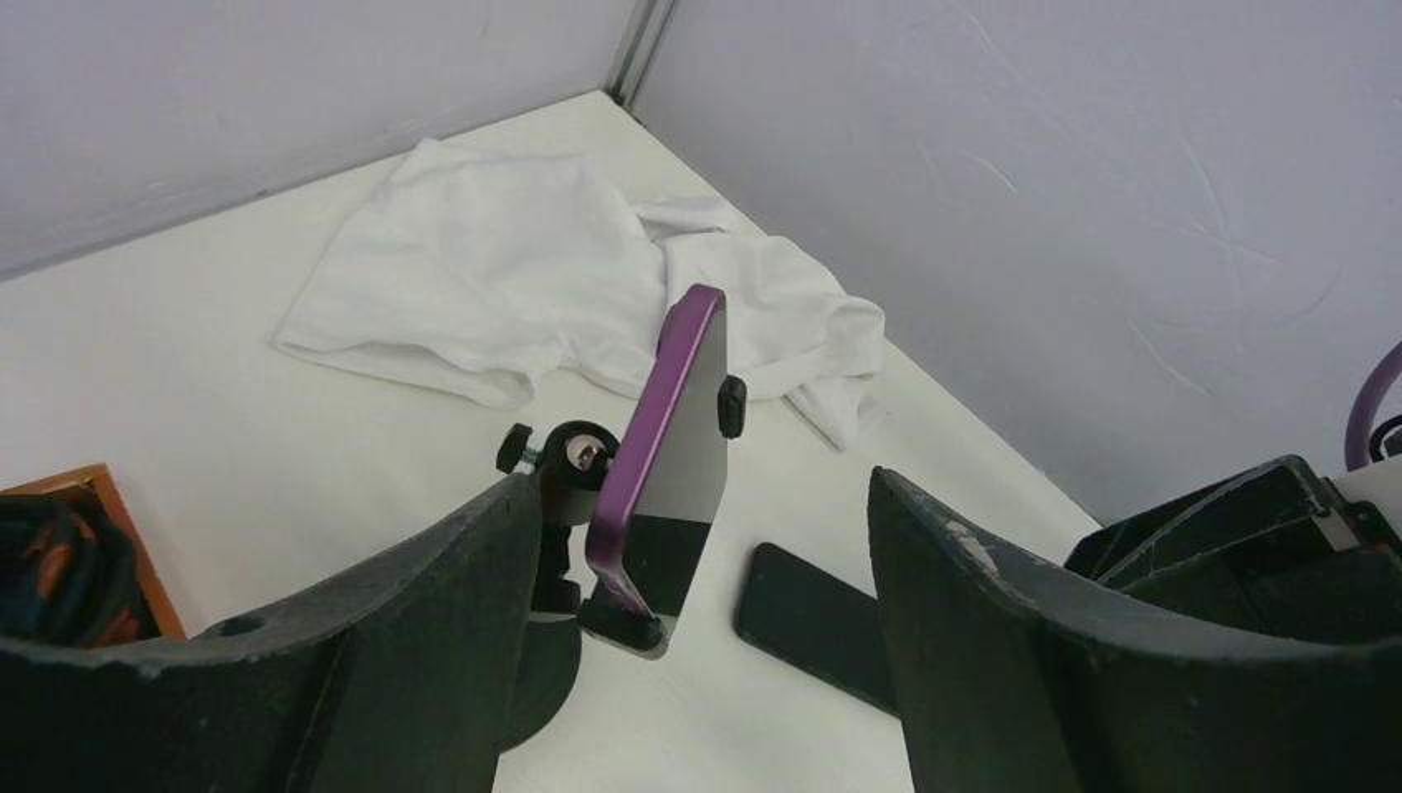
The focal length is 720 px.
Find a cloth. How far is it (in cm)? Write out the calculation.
Location: (498, 276)
Edge pixels: (323, 256), (883, 322)
Size in pixels = √((883 − 323)² + (322 − 256)²) = 564 px
Real size ≈ 42.6 cm
Distance = focal length × real size / size in pixels = 720 × 42.6 / 564 = 54.4 cm
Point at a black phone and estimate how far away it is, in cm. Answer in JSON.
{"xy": [805, 615], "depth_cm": 46.6}
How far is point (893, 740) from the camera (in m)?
0.451
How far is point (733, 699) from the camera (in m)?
0.419
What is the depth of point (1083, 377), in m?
0.688
